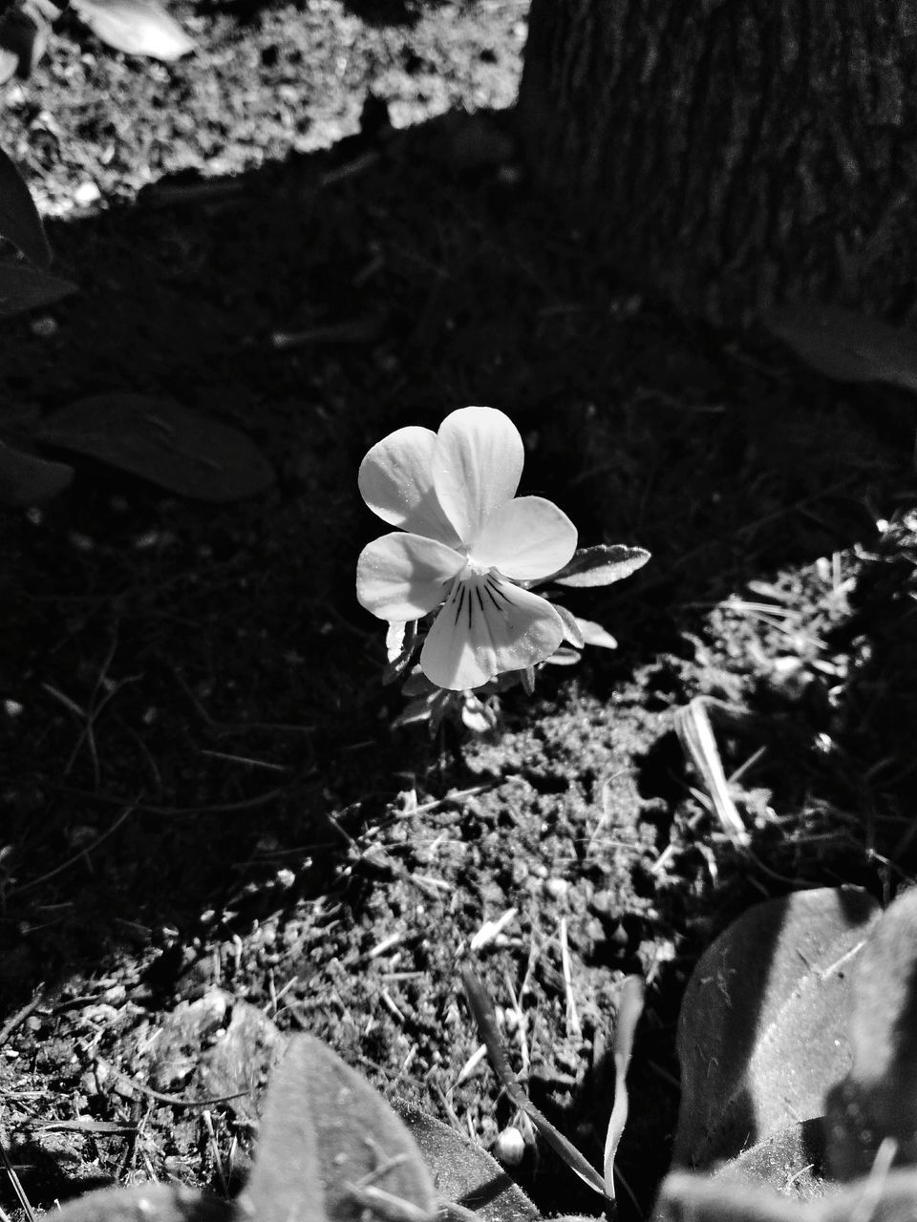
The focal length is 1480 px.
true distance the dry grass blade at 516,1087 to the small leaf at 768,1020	3.9 centimeters
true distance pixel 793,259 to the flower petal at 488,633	12.0 centimeters
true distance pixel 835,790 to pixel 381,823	7.6 centimeters
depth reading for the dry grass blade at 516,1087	21.3 centimeters
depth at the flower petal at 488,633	20.0 centimeters
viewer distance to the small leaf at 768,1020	22.1 centimeters
